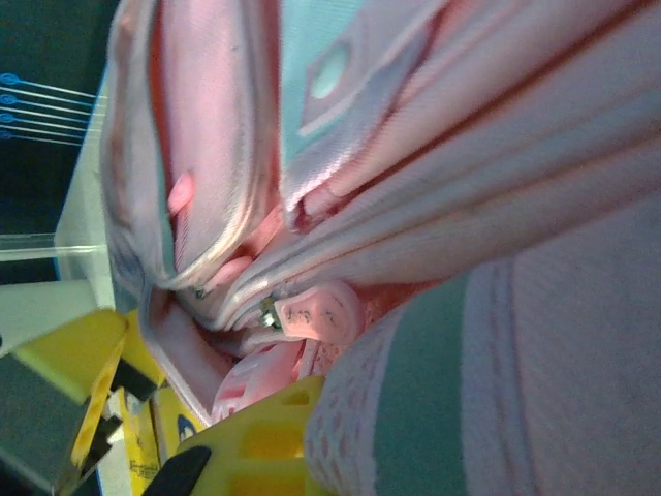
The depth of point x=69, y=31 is 480 millimeters.
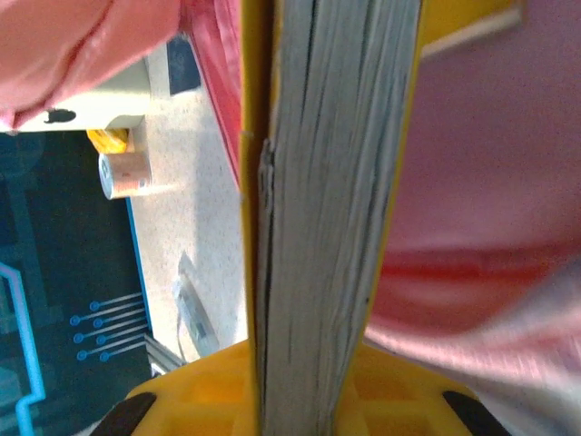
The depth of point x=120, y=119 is 567 millimeters.
